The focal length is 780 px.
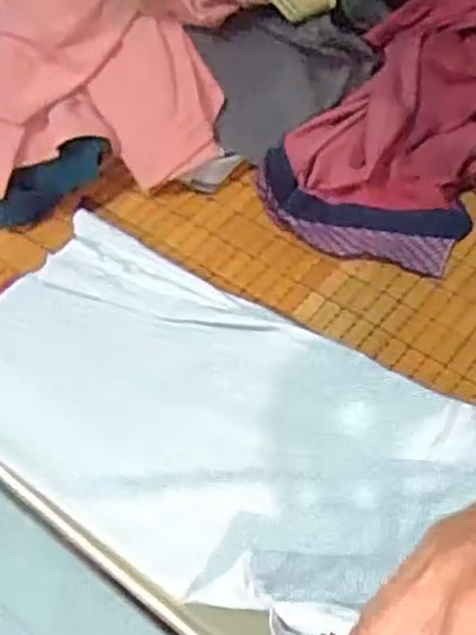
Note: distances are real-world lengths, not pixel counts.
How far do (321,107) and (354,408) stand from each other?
1.089ft

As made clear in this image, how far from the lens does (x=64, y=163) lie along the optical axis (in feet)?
2.388

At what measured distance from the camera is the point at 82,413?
1.967 ft

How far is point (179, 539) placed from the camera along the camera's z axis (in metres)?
0.534

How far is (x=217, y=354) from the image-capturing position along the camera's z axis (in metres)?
0.626

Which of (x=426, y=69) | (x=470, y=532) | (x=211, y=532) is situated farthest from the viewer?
(x=426, y=69)

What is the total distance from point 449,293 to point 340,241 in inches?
4.25

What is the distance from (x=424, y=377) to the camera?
0.597m

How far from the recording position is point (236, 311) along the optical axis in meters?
0.643

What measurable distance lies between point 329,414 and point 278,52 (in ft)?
1.139

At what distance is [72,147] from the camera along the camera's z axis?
724 mm

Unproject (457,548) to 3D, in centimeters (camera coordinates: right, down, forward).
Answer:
(9.5, 10.1, 32.5)

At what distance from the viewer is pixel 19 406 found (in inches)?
24.01

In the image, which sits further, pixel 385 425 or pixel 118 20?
pixel 118 20

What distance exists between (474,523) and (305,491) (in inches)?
8.41

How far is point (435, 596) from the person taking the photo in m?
0.320

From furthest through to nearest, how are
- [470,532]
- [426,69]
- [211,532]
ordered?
[426,69] → [211,532] → [470,532]

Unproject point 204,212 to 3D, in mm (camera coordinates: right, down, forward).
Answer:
(-29, -94, 739)

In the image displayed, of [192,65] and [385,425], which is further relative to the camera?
[192,65]

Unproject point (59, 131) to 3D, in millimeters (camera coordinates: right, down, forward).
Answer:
(-153, -159, 720)

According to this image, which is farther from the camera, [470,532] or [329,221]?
[329,221]

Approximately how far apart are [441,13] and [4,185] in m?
0.426

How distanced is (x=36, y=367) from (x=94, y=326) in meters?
0.057
